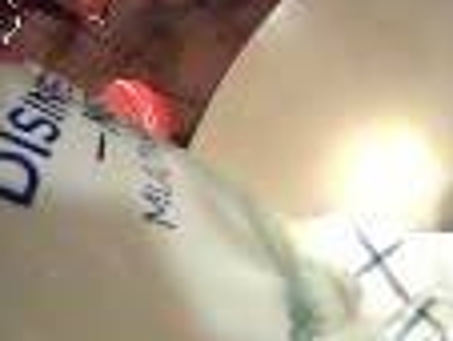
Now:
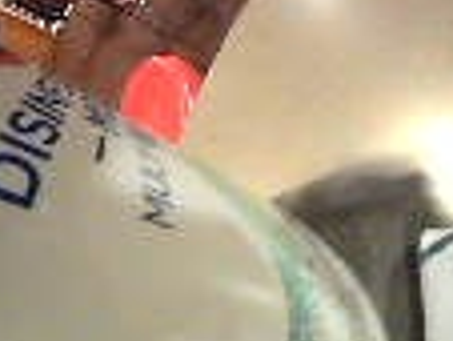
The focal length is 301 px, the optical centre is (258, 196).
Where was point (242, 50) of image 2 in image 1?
[219, 120]
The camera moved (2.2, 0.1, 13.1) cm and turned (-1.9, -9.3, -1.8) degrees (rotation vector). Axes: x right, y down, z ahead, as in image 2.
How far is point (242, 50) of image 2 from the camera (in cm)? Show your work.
Same point in image 1: (219, 120)
Lens distortion: too large to triangulate
Depth ≈ 18.0 cm
